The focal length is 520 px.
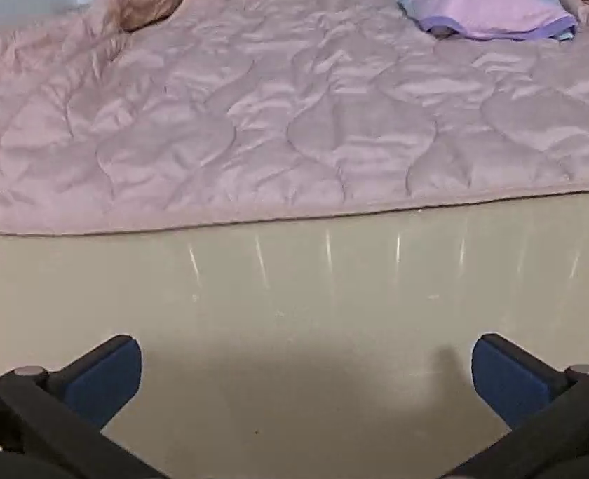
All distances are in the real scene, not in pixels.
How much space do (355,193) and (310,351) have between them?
3.60 inches

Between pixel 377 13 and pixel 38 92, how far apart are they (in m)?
0.327

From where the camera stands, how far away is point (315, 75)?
0.366m

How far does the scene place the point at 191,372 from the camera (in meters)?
0.185

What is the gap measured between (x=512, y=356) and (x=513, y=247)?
0.111 meters

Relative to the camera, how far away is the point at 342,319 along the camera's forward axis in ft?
0.649

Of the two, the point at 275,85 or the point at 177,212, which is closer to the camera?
the point at 177,212

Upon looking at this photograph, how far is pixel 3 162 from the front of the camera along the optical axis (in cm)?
29.9

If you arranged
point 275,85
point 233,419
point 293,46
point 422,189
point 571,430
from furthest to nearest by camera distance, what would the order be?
point 293,46 > point 275,85 > point 422,189 > point 233,419 > point 571,430

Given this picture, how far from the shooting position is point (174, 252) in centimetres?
23.8

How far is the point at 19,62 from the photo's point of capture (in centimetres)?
48.6

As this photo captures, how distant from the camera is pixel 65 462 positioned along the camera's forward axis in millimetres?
67

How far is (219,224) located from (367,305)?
87mm

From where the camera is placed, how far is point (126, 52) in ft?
1.477

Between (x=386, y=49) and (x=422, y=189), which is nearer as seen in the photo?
(x=422, y=189)

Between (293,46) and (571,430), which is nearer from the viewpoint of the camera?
(571,430)

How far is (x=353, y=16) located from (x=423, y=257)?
34.6cm

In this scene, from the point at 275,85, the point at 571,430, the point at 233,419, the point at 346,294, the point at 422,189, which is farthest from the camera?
the point at 275,85

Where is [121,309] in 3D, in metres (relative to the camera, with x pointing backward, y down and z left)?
(-0.212, 0.030, 0.073)

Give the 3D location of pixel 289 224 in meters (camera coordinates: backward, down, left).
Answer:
(-0.246, -0.007, 0.002)

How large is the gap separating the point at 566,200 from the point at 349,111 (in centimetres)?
14.2

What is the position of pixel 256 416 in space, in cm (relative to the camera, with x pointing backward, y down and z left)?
(-16.8, 5.9, 1.3)

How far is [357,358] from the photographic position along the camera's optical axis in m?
0.183
